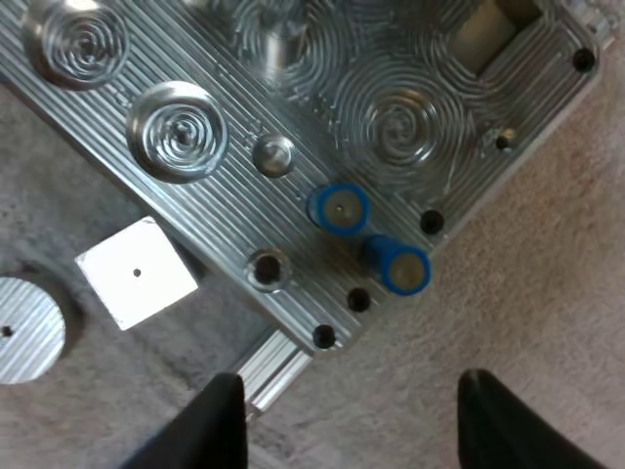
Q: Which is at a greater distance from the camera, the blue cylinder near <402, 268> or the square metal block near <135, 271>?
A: the square metal block
